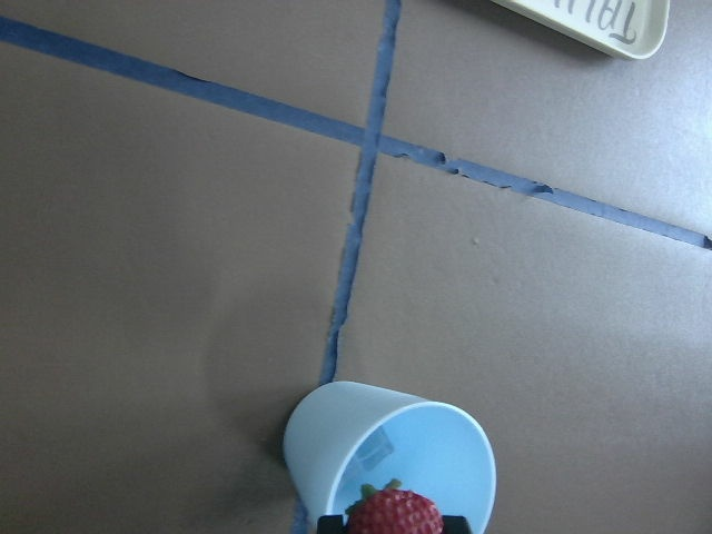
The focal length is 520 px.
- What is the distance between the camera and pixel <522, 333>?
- around 329 mm
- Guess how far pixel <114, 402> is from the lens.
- around 227 mm
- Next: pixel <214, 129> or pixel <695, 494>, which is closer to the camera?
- pixel <214, 129>
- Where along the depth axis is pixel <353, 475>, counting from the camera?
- around 264 mm
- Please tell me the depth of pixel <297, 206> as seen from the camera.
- around 261 mm
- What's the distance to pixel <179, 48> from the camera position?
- around 235 mm
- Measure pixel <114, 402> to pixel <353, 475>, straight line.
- around 121 mm
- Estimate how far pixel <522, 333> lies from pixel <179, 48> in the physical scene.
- around 251 mm
